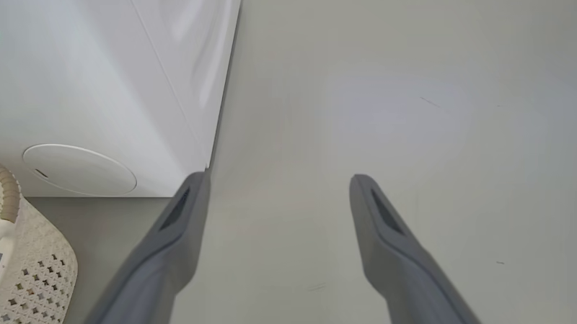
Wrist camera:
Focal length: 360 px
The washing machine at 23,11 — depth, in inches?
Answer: 7.2 inches
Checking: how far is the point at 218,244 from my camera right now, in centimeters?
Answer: 37.1 centimeters
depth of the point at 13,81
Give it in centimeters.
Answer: 23.0 centimeters
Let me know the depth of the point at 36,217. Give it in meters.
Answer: 0.304 meters
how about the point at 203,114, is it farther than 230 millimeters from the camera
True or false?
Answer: True
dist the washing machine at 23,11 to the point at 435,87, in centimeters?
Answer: 43.7 centimeters
